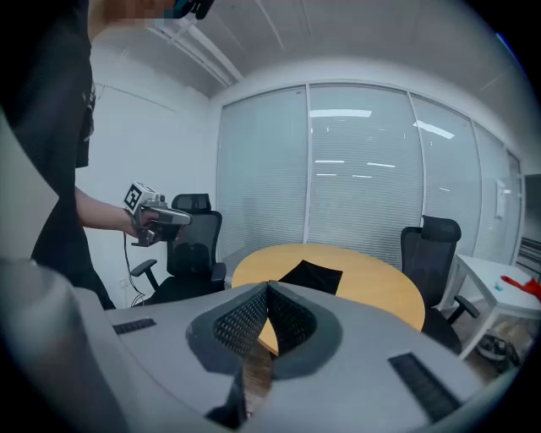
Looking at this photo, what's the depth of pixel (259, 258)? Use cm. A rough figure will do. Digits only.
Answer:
77
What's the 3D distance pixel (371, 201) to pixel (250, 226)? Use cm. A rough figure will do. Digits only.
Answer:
116
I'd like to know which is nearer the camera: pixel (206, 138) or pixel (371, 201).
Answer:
pixel (371, 201)
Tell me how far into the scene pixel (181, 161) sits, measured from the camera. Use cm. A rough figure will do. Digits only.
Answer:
111
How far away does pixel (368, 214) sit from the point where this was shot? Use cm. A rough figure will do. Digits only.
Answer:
92
